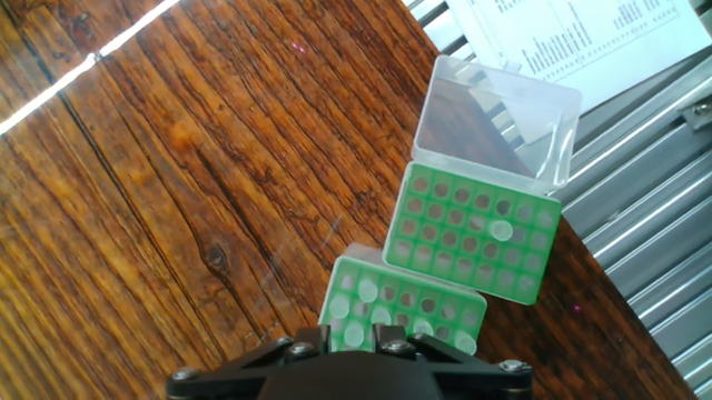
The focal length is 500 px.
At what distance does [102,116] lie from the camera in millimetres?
541

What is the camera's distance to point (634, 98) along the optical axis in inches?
20.56

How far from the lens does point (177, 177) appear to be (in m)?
0.540

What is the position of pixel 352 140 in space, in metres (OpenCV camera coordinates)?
(-0.008, -0.058, 0.533)

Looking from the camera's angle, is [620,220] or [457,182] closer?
[457,182]

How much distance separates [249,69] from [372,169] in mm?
168

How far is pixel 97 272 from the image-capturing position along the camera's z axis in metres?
0.547

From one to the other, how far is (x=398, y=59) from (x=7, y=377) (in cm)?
55.2

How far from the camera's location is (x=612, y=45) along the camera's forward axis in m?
0.520

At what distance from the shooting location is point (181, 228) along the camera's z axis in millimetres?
541

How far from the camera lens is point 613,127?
0.524 m

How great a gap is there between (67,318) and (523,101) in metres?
0.541

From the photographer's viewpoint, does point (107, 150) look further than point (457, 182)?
Yes

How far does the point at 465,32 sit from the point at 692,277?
0.348 m

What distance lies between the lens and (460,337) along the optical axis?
0.397 m

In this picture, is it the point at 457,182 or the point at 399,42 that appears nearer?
the point at 457,182

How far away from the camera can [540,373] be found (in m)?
0.533

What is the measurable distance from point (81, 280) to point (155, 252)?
0.283 feet

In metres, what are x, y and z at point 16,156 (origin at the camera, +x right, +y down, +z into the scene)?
(-0.371, -0.042, 0.545)

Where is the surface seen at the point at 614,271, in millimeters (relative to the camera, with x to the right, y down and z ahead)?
(267, 80, 528)

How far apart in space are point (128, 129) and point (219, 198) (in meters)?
0.122
